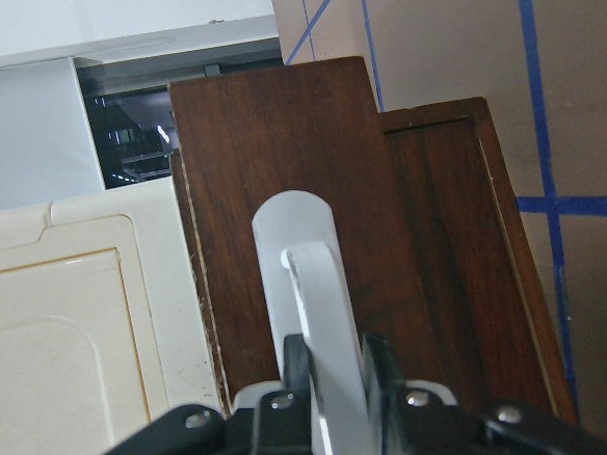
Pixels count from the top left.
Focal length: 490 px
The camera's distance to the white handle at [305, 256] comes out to 14.9 cm.
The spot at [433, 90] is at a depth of 38.2 cm.
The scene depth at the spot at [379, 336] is 14.7 cm.
